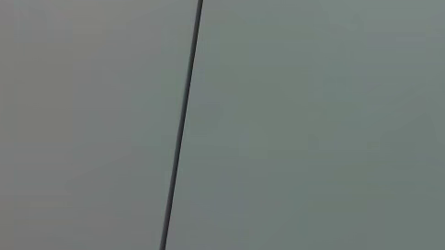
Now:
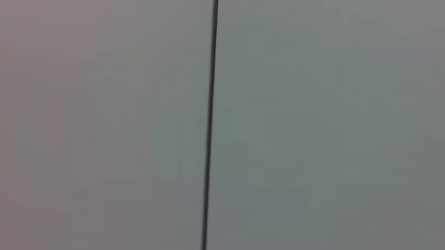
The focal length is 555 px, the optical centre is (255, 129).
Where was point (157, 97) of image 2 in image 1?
[141, 57]
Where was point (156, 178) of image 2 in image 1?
[133, 138]
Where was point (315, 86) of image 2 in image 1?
[302, 59]
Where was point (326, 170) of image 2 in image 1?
[306, 144]
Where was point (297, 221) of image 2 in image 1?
[272, 193]
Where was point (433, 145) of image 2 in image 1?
[415, 127]
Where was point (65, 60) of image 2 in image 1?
[49, 10]
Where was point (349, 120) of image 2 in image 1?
[333, 96]
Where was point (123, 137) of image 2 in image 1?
[103, 94]
